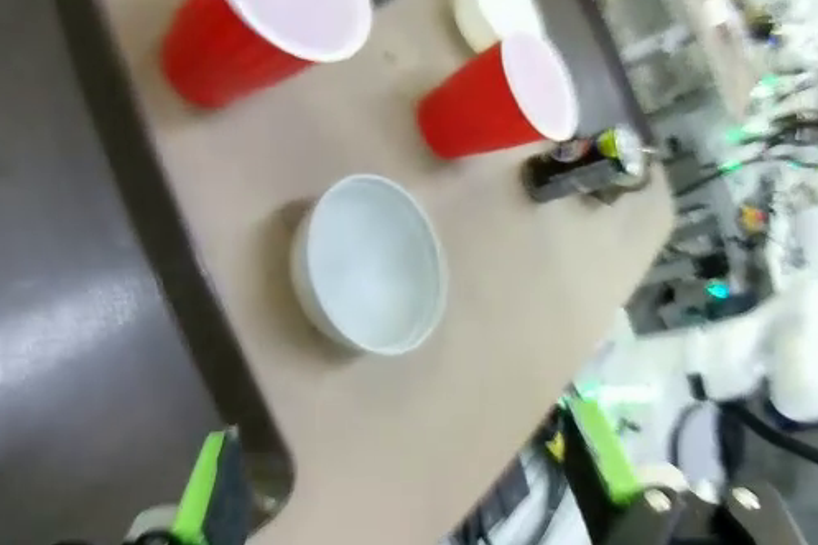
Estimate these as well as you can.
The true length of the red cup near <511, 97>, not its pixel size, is 14 centimetres.
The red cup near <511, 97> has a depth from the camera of 43 centimetres.
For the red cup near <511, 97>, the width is 8 centimetres.
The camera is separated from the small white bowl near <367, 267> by 41 centimetres.
